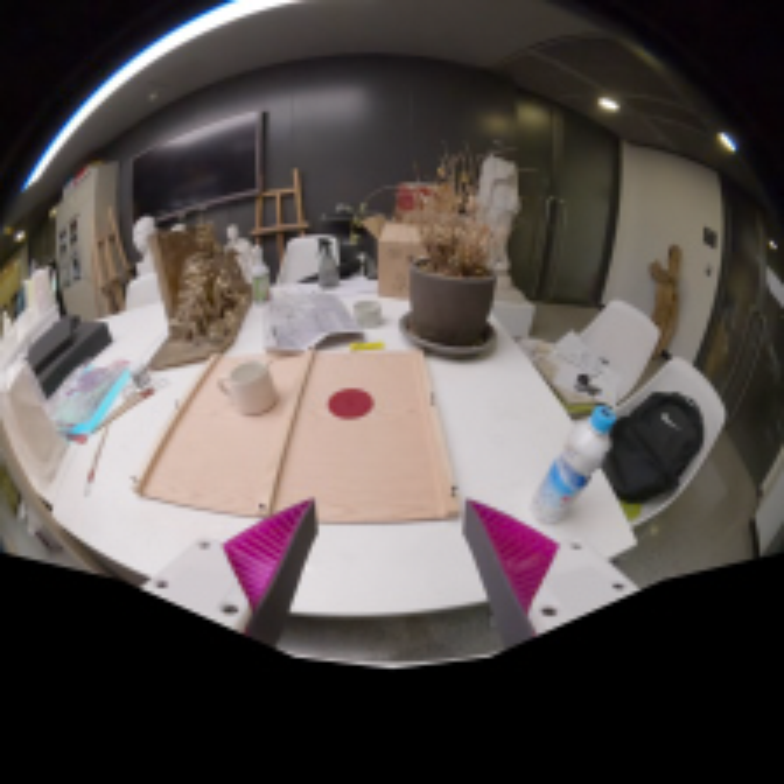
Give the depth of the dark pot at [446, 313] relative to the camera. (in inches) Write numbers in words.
twenty-eight inches
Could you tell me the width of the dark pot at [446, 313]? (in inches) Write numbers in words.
eight inches
